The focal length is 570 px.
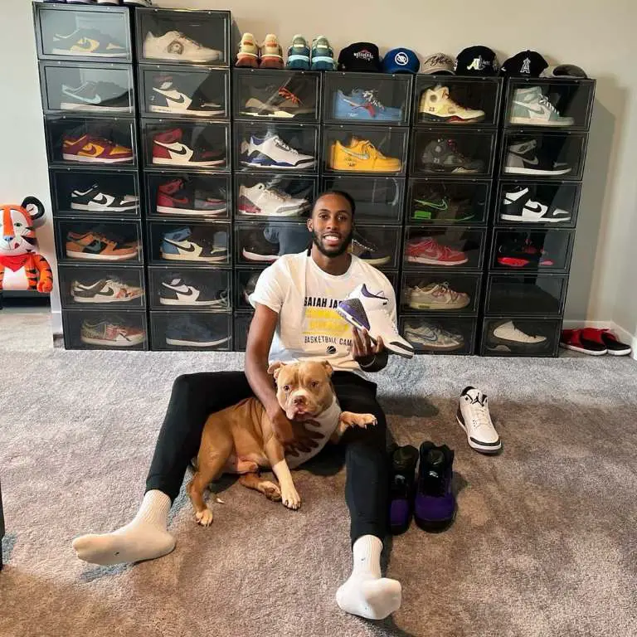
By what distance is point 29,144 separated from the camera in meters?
3.02

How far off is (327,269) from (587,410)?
4.08ft

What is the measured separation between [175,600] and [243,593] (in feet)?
0.49

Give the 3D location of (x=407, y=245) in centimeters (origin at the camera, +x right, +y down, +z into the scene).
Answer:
(45, -37, 288)

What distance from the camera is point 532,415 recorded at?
88.6 inches

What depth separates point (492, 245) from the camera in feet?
9.44

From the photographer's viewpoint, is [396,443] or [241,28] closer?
[396,443]

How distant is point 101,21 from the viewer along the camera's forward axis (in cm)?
254

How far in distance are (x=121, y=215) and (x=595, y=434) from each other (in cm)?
229

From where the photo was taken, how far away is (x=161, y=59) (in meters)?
2.58

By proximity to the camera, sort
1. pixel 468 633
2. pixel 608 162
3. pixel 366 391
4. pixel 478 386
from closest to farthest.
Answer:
pixel 468 633
pixel 366 391
pixel 478 386
pixel 608 162

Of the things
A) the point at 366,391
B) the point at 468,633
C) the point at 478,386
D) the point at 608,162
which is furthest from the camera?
the point at 608,162

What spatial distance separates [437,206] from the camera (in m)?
2.84

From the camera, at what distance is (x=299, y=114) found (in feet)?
8.84

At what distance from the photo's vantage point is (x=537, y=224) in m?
2.85

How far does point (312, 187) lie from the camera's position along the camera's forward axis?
9.22 ft

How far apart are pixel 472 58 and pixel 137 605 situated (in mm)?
2607

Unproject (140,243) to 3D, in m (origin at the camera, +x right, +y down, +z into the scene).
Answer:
(-0.88, -0.37, 2.80)

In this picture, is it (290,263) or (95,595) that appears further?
(290,263)

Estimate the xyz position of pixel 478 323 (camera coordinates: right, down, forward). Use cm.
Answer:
(84, 3, 298)

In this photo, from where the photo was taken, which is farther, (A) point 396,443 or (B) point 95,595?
(A) point 396,443

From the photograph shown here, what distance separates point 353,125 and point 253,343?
1388mm

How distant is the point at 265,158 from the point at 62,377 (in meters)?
1.37
